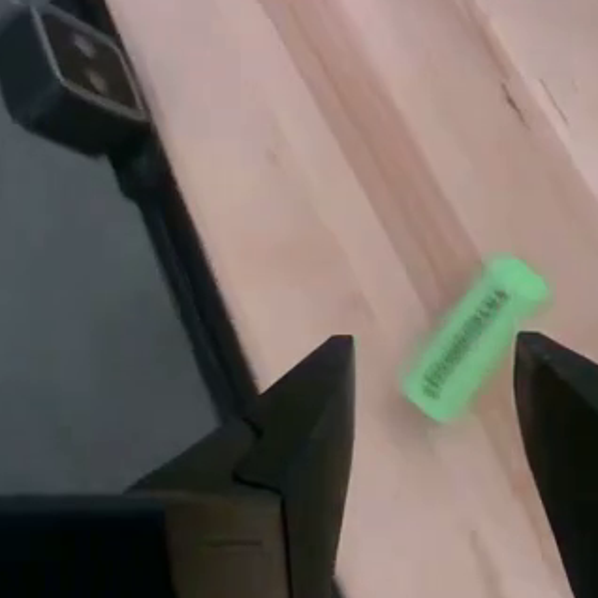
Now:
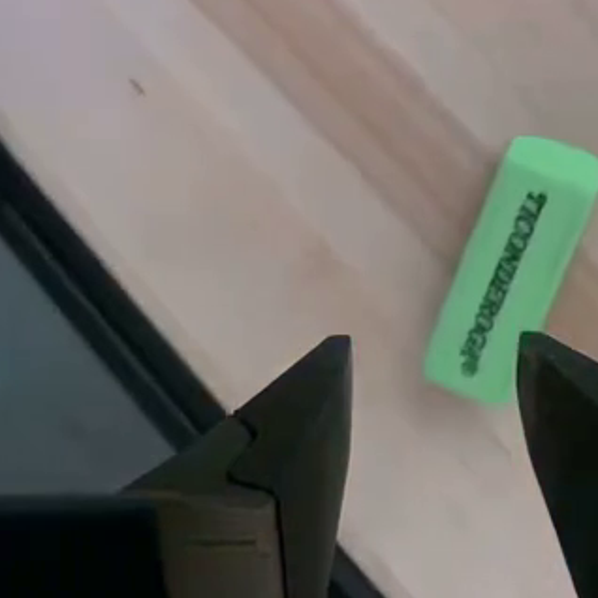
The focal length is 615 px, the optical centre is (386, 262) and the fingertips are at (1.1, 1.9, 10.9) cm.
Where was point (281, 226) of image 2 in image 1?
[334, 266]
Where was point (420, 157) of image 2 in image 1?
[436, 247]
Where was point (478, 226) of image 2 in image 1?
[460, 301]
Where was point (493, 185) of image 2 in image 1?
[476, 277]
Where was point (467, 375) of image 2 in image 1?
[431, 398]
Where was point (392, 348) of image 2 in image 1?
[380, 367]
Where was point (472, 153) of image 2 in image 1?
[470, 255]
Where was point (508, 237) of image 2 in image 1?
[475, 313]
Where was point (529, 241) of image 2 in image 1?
[488, 319]
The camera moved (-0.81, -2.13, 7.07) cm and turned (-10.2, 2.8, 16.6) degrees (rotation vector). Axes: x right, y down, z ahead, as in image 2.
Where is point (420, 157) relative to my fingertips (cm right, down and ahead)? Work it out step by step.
Same point in image 1: (436, 247)
Lens distortion: small
With the camera's turn undone = (436, 247) rotated by (10.2, -2.8, -16.6) degrees = (384, 128)
Disparity in x = 384 - 420 = -36 px
Pixels from centre = 384 - 386 = -2 px
Depth = (focal length * move right - pixels from centre * move ahead) / disparity = (615 * (-0.81) - (-2) * 7.07) / (-36) = (-498.15 - (-14.14)) / (-36) = -484.01 / (-36) = 13.4 cm
Right of the camera = (x - centre x) * depth / focal length = (420 - 386) * 13.4 / 615 = 0.7 cm
Down from the camera = (y - centre y) * depth / focal length = (157 - 262) * 13.4 / 615 = -2.3 cm
Offset = (right, down, depth) - fingertips = (0.7, -2.3, 13.4) - (1.1, 1.9, 10.9) = (-0.4, -4.2, 2.5) cm
Would the fingertips close on that exact spot? no
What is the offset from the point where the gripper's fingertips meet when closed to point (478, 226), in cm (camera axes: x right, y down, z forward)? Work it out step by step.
Same point in image 1: (460, 301)
Lens distortion: small
With the camera's turn undone = (460, 301) rotated by (10.2, -2.8, -16.6) degrees = (423, 174)
Disparity in x = 423 - 478 = -55 px
Pixels from centre = 423 - 386 = 37 px
Depth = (focal length * move right - pixels from centre * move ahead) / disparity = (615 * (-0.81) - 37 * 7.07) / (-55) = (-498.15 - 261.59) / (-55) = -759.74 / (-55) = 13.8 cm
Right of the camera = (x - centre x) * depth / focal length = (478 - 386) * 13.8 / 615 = 2.1 cm
Down from the camera = (y - centre y) * depth / focal length = (226 - 262) * 13.8 / 615 = -0.8 cm
Offset = (right, down, depth) - fingertips = (2.1, -0.8, 13.8) - (1.1, 1.9, 10.9) = (1.0, -2.7, 2.9) cm
Would the fingertips close on that exact spot? no
